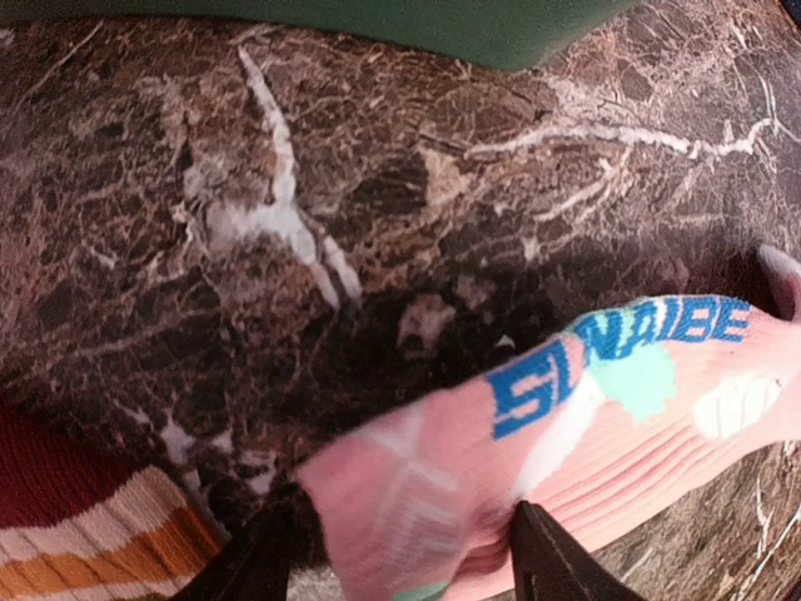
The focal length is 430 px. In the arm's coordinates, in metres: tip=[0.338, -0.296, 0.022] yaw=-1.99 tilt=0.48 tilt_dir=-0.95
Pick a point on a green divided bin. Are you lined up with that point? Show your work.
Green divided bin: pixel (498, 34)
Going straight down, the gripper lands at: (400, 530)
Error right in the image ≈ 0.023 m
Error up in the image ≈ 0.114 m
Image right, in the arm's axes = (cos(yaw), sin(yaw)) = (cos(-1.99), sin(-1.99)) = (-0.407, -0.913)
Image up, in the arm's axes = (-sin(yaw), cos(yaw)) = (0.913, -0.407)
Move = error right × image right + error up × image up = 0.023 × (-0.407, -0.913) + 0.114 × (0.913, -0.407) = (0.095, -0.067) m
Target = tip + move = (0.338, -0.296) + (0.095, -0.067) = (0.433, -0.363) m
Distance to move = √(0.095² + (-0.067)²) = 0.116 m
Lined up (within 0.02 m)? 0.116 ≥ 0.02, so no
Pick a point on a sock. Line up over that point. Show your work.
Sock: pixel (641, 401)
Going straight down, the gripper lands at: (400, 530)
Error right in the image ≈ 0.067 m
Error up in the image ≈ 0.026 m
Image right, in the arm's axes = (cos(yaw), sin(yaw)) = (cos(-1.99), sin(-1.99)) = (-0.407, -0.913)
Image up, in the arm's axes = (-sin(yaw), cos(yaw)) = (0.913, -0.407)
Move = error right × image right + error up × image up = 0.067 × (-0.407, -0.913) + 0.026 × (0.913, -0.407) = (-0.004, -0.072) m
Target = tip + move = (0.338, -0.296) + (-0.004, -0.072) = (0.334, -0.368) m
Distance to move = √((-0.004)² + (-0.072)²) = 0.072 m
Lined up before moving (within 0.02 m)? 0.072 ≥ 0.02, so no
